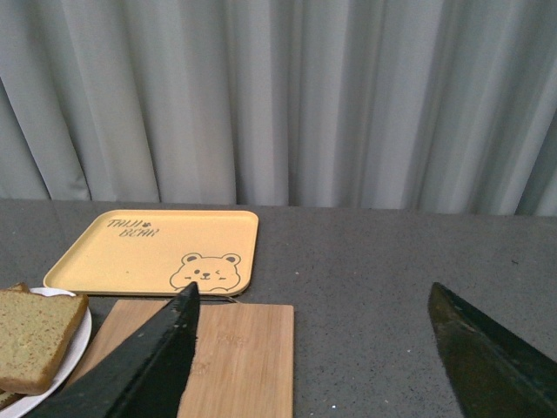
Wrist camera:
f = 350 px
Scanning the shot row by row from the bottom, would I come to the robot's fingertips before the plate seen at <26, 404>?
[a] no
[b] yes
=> a
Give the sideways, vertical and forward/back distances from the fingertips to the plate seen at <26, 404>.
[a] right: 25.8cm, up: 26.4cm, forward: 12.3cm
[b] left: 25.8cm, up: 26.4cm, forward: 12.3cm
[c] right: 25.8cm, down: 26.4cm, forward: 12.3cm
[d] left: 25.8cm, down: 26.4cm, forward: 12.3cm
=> d
